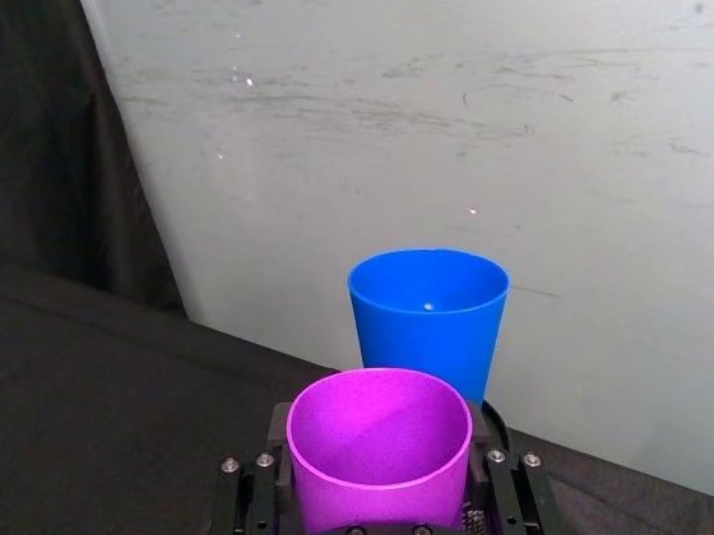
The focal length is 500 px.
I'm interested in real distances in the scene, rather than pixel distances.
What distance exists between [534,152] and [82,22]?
0.670 m

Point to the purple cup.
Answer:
(379,445)

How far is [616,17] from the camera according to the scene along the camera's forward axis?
42.8 centimetres

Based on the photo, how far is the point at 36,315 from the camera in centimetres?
52.7

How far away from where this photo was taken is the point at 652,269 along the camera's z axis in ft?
1.674

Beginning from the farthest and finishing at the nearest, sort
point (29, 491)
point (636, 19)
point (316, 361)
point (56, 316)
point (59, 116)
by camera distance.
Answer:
point (316, 361), point (59, 116), point (56, 316), point (636, 19), point (29, 491)

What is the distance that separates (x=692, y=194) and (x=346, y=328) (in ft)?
1.602

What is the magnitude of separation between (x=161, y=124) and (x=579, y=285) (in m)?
0.659

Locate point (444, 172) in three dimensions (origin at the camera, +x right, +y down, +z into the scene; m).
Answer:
(0.100, -0.110, 0.580)

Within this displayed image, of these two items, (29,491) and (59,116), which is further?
(59,116)

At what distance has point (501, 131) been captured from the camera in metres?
0.524

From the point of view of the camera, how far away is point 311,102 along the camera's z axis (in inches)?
24.76

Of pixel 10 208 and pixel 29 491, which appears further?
pixel 10 208

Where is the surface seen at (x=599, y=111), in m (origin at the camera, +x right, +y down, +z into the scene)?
(0.225, -0.145, 0.468)

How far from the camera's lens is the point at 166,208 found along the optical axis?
0.892m

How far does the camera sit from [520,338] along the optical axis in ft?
2.072

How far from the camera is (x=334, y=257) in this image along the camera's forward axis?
0.733m

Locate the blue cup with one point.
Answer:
(430,315)

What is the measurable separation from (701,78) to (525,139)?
15.1cm
